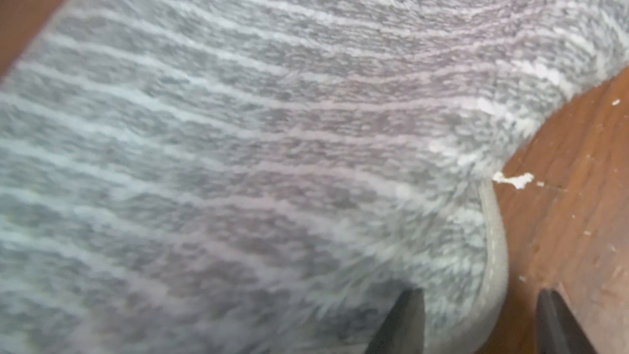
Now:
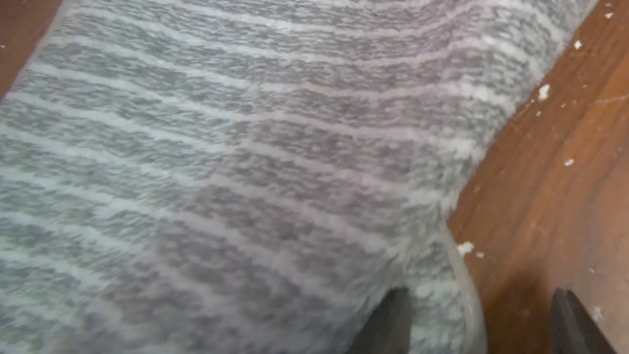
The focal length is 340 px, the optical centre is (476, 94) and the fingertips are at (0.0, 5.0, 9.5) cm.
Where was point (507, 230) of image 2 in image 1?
[564, 162]
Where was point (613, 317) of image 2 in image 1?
out of view
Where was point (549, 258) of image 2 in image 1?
[605, 185]
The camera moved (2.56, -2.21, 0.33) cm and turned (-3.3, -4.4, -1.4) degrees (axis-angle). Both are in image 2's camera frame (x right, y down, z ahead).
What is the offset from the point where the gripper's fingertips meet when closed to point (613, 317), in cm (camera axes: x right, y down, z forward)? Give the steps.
Same point in image 1: out of view, so can't triangulate
Depth by eye ≈ 10.0 cm
Right of the camera ≈ 4.0 cm
Down from the camera ≈ 6.1 cm
From the fingertips = (right, down, depth) - fingertips = (4.0, 6.1, 10.0) - (0.0, 5.0, 9.5) = (4.0, 1.1, 0.5) cm
Between the fingers? maybe
